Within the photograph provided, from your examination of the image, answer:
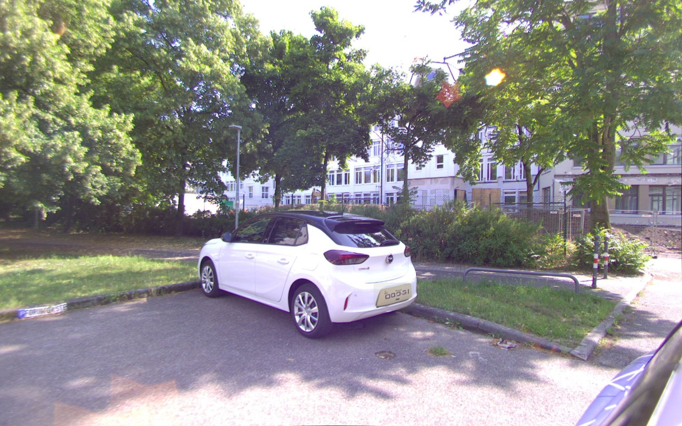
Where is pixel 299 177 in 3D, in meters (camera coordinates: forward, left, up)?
(13.51, 1.40, 1.16)

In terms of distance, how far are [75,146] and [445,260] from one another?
11.0 m

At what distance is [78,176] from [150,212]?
10111mm

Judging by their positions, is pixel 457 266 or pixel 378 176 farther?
pixel 378 176

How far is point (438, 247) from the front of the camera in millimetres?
11299

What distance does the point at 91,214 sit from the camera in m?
20.9

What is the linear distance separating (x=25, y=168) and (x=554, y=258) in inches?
576

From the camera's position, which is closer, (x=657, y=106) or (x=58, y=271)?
(x=657, y=106)

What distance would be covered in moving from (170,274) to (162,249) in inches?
257

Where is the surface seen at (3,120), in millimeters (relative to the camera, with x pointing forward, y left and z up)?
(7815, 7390, 1897)

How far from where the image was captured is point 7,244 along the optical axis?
14489 millimetres

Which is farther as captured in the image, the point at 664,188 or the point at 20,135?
the point at 664,188

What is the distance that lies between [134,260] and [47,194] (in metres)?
2.94

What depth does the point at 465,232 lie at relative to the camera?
10975 mm

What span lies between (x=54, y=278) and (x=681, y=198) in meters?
49.2

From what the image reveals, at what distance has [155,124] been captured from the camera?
13244 millimetres

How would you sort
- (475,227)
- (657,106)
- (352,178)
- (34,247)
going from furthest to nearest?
1. (352,178)
2. (34,247)
3. (475,227)
4. (657,106)

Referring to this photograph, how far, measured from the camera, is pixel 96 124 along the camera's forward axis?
9.60 metres

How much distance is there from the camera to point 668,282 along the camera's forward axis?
8573 millimetres

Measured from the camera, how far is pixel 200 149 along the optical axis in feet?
58.3

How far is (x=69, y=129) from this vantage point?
30.7 feet

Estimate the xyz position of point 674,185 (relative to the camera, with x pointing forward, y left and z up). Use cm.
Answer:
(3175, -3038, 199)

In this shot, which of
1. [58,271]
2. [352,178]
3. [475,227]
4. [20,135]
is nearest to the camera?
[58,271]
